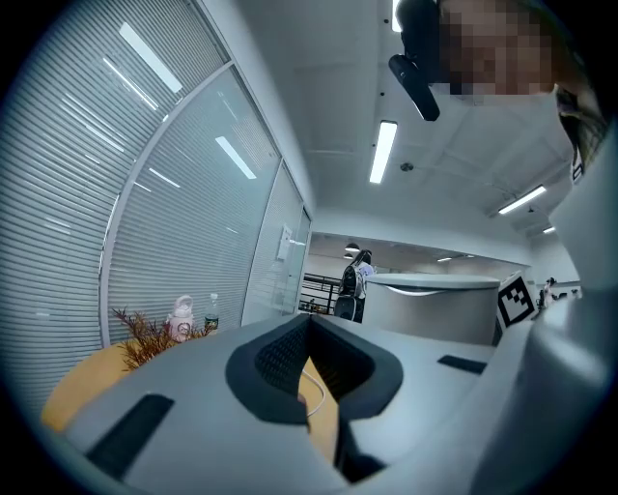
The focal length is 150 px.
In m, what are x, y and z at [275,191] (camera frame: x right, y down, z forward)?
(-0.369, -0.597, 1.532)

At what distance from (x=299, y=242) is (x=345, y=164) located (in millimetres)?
1999

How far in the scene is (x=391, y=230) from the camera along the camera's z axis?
3210 millimetres

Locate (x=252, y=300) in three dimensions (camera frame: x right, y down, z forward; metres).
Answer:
(-0.578, 0.556, 1.381)

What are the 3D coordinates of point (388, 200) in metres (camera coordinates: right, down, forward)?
(2.033, -1.158, 3.363)

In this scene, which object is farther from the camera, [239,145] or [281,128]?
[281,128]

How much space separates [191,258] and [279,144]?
4.521 feet

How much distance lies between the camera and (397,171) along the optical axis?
110.37 inches

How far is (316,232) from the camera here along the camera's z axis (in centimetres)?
353.9

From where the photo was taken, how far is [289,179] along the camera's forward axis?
1.835 meters

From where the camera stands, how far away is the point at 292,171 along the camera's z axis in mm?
1797

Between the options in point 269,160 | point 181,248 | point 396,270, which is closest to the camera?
point 181,248

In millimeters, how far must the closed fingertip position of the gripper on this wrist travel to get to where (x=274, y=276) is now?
1826

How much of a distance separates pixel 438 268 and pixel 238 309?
24.448 ft

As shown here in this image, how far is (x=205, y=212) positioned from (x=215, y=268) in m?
0.382

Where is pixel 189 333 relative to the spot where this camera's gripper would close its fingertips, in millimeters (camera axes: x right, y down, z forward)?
(-527, 327, 361)

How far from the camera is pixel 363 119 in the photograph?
185.5cm

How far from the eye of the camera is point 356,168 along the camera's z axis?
9.728ft

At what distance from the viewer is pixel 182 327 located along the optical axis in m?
0.446

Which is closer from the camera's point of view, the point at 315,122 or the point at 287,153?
the point at 287,153

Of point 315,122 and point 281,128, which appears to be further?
point 315,122

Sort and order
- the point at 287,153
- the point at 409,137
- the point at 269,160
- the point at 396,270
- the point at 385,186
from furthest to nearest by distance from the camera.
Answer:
the point at 396,270 → the point at 385,186 → the point at 409,137 → the point at 287,153 → the point at 269,160

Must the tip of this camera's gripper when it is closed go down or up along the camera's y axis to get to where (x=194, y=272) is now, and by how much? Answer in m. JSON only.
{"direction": "down", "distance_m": 0.102}

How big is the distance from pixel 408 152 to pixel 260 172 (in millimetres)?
2862

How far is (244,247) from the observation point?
3.851 ft

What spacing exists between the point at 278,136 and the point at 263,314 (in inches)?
81.19

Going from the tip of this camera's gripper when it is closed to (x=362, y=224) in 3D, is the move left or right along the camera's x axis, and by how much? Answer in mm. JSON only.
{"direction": "right", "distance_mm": 1281}
